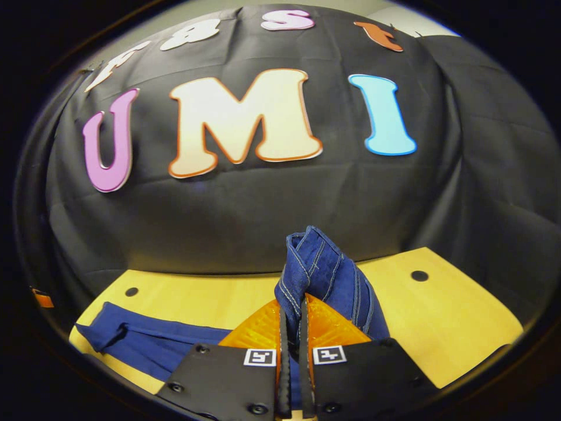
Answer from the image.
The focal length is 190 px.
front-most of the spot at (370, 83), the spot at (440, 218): the spot at (370, 83)
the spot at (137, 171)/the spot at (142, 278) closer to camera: the spot at (137, 171)
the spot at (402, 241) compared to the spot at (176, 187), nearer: the spot at (176, 187)
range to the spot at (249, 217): 49.3 centimeters
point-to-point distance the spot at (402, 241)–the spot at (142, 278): 97.0 centimeters
